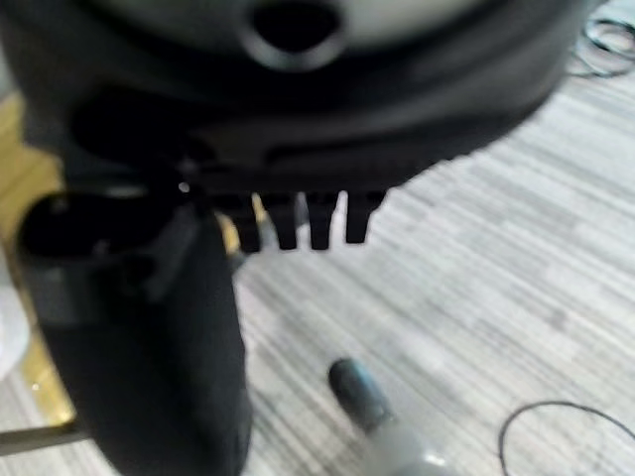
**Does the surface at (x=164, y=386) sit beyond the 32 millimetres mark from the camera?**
Yes

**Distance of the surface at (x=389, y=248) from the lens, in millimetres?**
590 millimetres

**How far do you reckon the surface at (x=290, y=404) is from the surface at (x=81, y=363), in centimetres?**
50.8 centimetres

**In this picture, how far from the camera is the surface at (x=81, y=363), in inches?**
2.4 inches

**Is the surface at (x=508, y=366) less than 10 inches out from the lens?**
No

